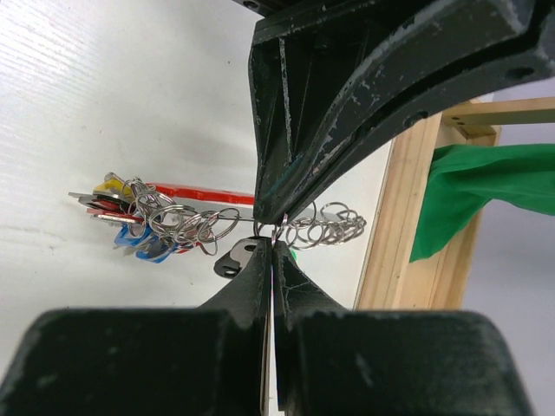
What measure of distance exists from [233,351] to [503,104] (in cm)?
52.9

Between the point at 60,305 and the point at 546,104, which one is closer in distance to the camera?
the point at 60,305

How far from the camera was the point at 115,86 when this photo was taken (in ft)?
0.737

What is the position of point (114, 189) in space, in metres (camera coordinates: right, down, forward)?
(-0.084, -0.010, 0.175)

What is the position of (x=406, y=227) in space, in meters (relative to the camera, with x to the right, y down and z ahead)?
(0.157, 0.022, 0.411)

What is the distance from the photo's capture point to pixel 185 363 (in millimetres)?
31

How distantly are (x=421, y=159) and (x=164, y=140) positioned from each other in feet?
1.010

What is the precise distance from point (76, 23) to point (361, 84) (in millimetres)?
198

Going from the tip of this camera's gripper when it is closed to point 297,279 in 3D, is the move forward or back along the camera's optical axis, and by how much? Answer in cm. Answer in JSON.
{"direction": "back", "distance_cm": 5.2}

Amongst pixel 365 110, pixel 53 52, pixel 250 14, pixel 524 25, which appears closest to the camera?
pixel 524 25

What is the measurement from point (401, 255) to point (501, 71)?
34.2 centimetres

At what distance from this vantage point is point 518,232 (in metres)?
0.580

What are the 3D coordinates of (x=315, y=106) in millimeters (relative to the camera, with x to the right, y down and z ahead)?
(14, -39, 129)

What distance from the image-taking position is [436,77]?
10.0 cm

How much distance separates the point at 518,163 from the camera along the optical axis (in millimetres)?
363

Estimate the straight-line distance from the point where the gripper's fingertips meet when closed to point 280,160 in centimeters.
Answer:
3.8

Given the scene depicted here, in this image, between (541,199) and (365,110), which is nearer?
(365,110)

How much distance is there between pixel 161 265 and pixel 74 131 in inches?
4.45

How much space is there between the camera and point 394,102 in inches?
4.42

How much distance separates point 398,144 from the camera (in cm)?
44.1

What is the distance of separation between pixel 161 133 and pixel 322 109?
161 millimetres

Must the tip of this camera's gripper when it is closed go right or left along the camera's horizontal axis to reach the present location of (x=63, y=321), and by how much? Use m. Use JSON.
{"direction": "left", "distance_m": 0.019}

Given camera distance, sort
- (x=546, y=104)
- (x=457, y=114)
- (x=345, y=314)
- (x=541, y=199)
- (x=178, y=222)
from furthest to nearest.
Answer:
1. (x=457, y=114)
2. (x=546, y=104)
3. (x=541, y=199)
4. (x=178, y=222)
5. (x=345, y=314)

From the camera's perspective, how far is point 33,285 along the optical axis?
210 mm

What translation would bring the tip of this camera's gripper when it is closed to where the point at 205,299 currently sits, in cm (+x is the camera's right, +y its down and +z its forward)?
(-6.1, 6.1, 14.3)

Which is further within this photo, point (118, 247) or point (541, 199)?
point (541, 199)

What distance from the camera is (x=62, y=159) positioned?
0.690 ft
